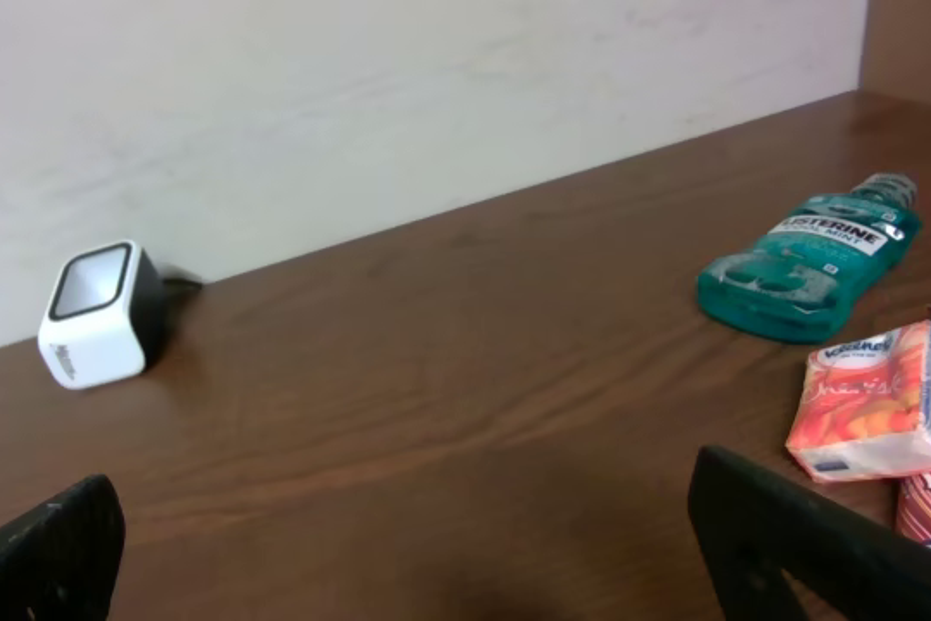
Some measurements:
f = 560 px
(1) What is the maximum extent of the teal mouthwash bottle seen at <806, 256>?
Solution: close to 14.1 centimeters
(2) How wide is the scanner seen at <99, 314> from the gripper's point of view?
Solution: Somewhere near 11.4 centimeters.
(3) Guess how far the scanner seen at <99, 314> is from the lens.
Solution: That's 47.4 centimeters.
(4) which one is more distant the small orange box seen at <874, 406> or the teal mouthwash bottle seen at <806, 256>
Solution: I think the teal mouthwash bottle.
